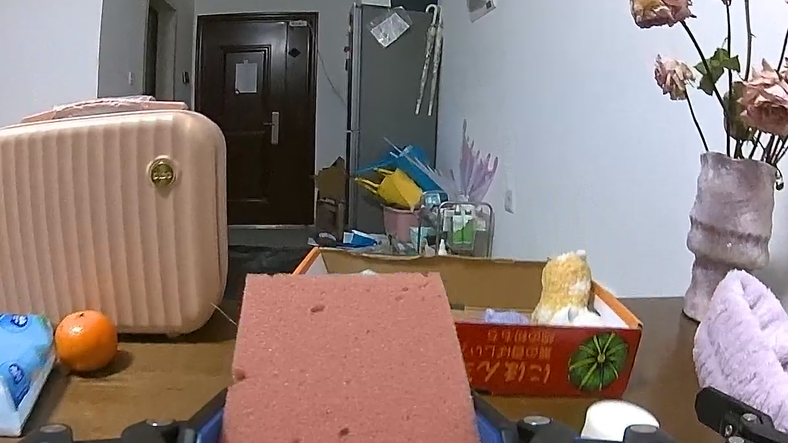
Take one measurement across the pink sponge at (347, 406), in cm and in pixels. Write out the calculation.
Actual span ≈ 6.6 cm
Endpoints: (224, 410), (473, 403)
Span in the image = √((473 - 224)² + (410 - 403)²) = 249 px
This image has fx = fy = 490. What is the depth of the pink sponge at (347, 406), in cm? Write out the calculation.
Distance = focal length × actual span / span in the image = 490 × 6.6 / 249 = 13.0 cm
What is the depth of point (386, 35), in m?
2.823
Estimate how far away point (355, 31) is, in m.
2.812
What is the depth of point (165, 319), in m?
0.489
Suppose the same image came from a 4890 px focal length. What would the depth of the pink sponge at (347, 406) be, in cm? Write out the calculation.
Distance = focal length × actual span / span in the image = 4890 × 6.6 / 249 = 129.6 cm
